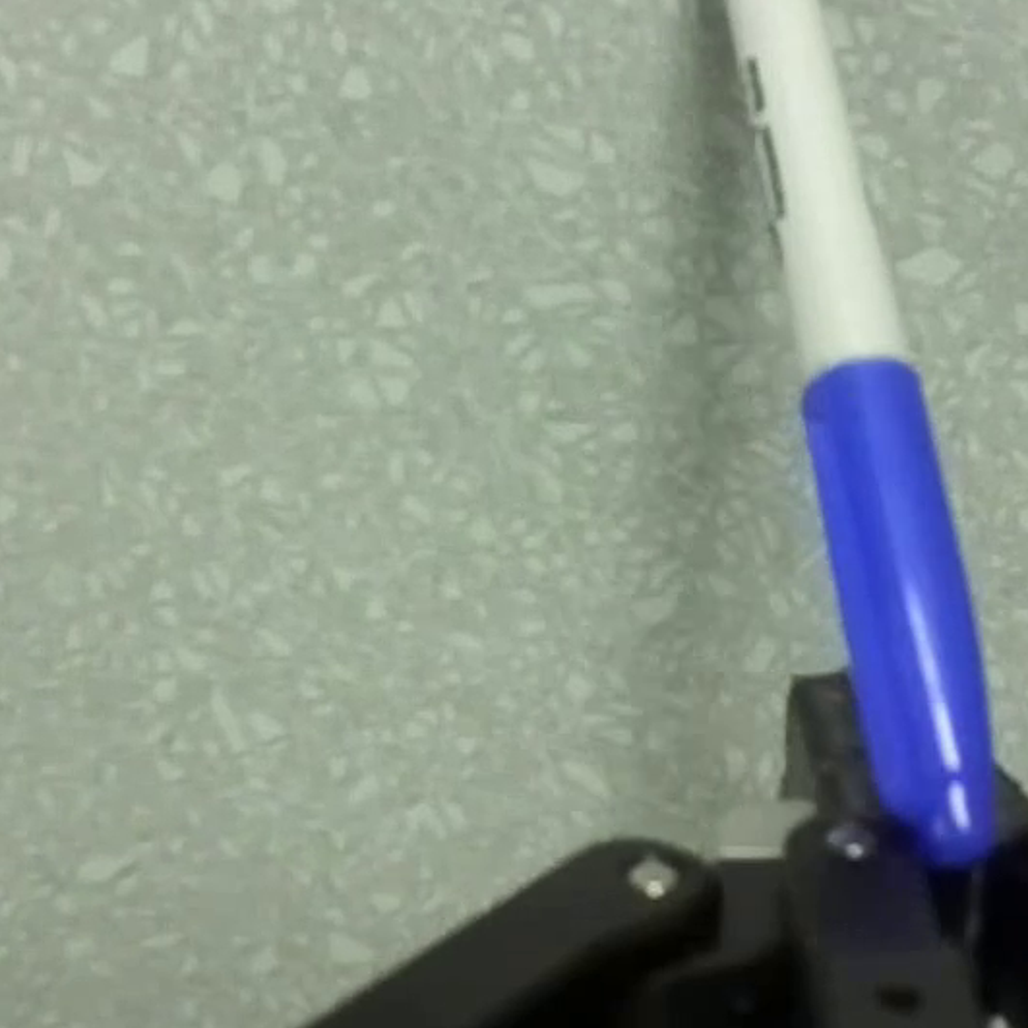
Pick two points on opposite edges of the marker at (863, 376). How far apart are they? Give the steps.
Actual span ≈ 1.1 cm
Endpoints: (803, 388), (910, 368)
Apparent span = √((910 - 803)² + (388 - 368)²) = 109 px
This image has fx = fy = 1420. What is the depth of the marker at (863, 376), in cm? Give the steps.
Depth = focal length · actual span / apparent span = 1420 · 1.1 / 109 = 14.3 cm
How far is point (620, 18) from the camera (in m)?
0.201
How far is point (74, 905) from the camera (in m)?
0.244
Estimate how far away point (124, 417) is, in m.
0.217
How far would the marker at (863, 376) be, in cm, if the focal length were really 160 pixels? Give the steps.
Depth = focal length · actual span / apparent span = 160 · 1.1 / 109 = 1.6 cm
